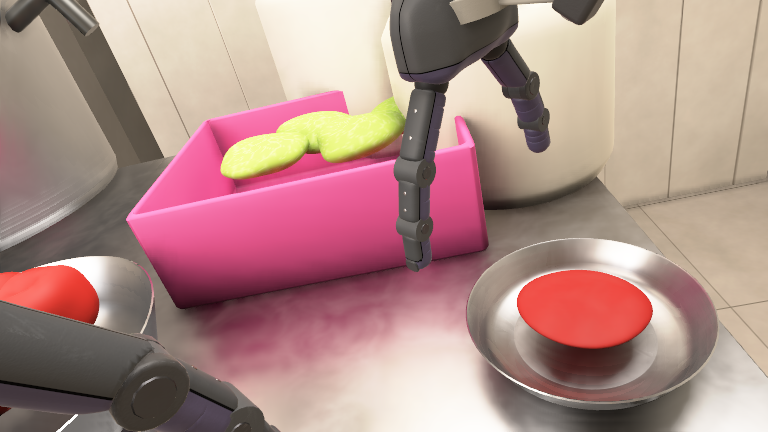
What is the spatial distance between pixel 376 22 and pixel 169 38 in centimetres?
119.6

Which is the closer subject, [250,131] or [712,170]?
[250,131]

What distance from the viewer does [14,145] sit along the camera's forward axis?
900 millimetres

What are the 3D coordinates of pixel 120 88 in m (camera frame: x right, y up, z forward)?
(-1.115, 0.540, 2.133)

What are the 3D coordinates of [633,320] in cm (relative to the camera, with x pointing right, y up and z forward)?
(20.0, -8.4, 40.4)

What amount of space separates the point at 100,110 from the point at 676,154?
216.1cm

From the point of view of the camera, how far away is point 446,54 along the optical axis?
0.257 m

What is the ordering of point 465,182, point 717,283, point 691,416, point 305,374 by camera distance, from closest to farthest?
point 691,416 → point 305,374 → point 465,182 → point 717,283

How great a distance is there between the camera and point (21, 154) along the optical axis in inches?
35.84

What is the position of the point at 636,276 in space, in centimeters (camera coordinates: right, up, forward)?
(24.2, -5.8, 48.4)

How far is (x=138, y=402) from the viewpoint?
124 mm

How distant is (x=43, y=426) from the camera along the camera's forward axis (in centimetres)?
50.8

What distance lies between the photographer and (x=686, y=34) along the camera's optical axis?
66.79 inches

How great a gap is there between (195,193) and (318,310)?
29.1 centimetres

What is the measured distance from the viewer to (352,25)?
0.749 m

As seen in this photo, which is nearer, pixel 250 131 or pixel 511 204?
pixel 511 204

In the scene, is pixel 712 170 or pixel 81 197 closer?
pixel 81 197

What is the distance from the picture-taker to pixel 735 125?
1.869 metres

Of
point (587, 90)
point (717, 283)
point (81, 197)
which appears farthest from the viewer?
point (717, 283)

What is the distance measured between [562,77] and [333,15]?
0.356m

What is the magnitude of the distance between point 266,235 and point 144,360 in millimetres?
460

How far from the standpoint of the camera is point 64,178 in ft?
3.219

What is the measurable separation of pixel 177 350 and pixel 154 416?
489 millimetres
